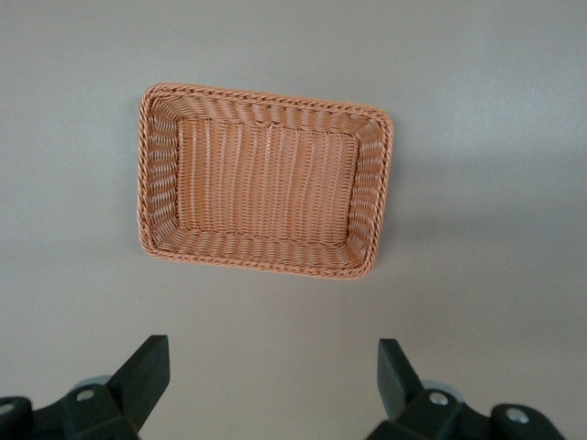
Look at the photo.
<question>Say which is nearer to the lens: the spot at (18,118) or the spot at (518,411).</question>
<answer>the spot at (518,411)</answer>
<question>How far is the spot at (527,299) located from the spot at (279,397)?</question>
<answer>46.2 centimetres</answer>
<question>Please compare the spot at (160,170) and the spot at (527,299) and say which is nearer to the camera.</question>
<answer>the spot at (160,170)</answer>
<question>The spot at (470,138) and the spot at (279,397): which one is nearer to the camera?</question>
<answer>the spot at (470,138)</answer>
<question>What's the 3D distance the spot at (470,138) to the spot at (160,170)?</question>
<answer>47.2 centimetres</answer>
<question>How far away does the spot at (542,264) sit from the point where this was shot?</question>
<answer>58.4 centimetres</answer>
<question>Taking depth into account, what's the distance between the spot at (518,411) and the spot at (542,264)?</question>
<answer>59.9 centimetres</answer>
